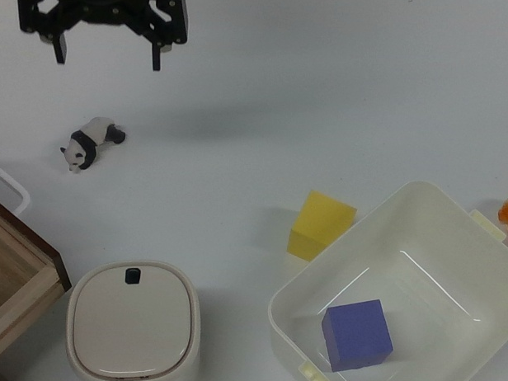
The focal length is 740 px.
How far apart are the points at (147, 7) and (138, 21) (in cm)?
2.8
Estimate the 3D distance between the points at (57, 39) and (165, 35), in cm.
10.1
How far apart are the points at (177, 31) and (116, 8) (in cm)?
6.2
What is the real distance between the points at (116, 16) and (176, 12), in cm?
5.2
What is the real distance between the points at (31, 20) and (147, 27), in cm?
10.3
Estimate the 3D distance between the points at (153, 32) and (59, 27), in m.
0.084
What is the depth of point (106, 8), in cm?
64.6
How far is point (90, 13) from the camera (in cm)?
65.2
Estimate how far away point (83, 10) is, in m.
0.638
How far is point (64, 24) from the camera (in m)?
0.657
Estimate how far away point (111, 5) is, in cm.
63.8
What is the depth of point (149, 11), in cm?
67.9
